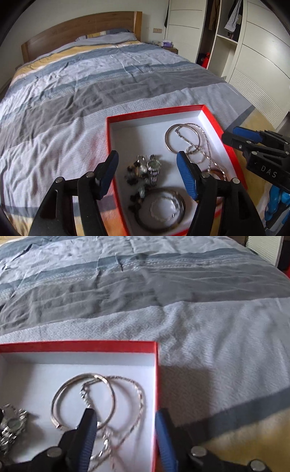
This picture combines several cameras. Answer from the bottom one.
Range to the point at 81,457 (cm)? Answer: Depth: 7.4cm.
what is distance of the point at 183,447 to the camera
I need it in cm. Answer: The camera is 8.2cm from the point at 183,447.
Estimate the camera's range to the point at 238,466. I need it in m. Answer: It's about 0.072m away.
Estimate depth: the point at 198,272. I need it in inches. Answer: The depth is 15.5in.
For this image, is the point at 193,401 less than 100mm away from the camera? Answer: no
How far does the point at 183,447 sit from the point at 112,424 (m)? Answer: Approximately 0.111m.
